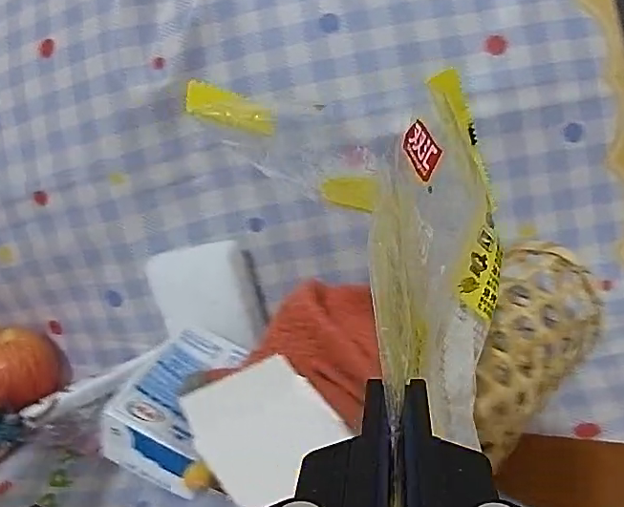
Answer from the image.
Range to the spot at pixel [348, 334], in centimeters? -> approx. 35.8 cm
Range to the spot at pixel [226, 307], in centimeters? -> approx. 41.3 cm
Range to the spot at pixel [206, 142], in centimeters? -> approx. 42.1 cm
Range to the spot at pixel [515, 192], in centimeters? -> approx. 40.7 cm
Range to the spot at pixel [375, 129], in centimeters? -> approx. 40.3 cm
